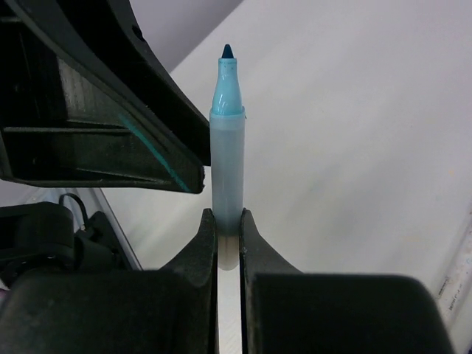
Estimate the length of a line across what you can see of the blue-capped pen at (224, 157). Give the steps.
Actual size ≈ 1.4 cm
Endpoints: (211, 157), (243, 157)
Size in the image = 243 - 211 = 32 px
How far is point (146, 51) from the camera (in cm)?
14.2
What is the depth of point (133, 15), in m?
0.149
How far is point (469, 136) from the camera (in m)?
0.287
